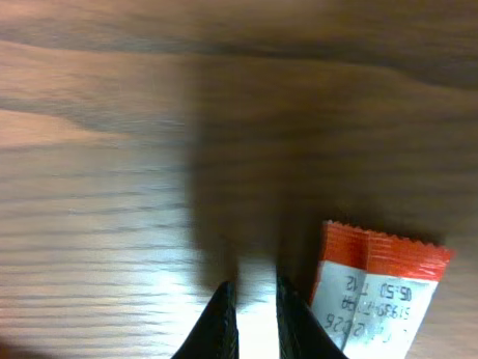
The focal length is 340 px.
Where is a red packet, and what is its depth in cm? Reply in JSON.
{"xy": [381, 270], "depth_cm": 8.6}
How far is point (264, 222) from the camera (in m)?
0.092
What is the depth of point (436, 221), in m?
0.087
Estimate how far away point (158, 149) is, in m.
0.090
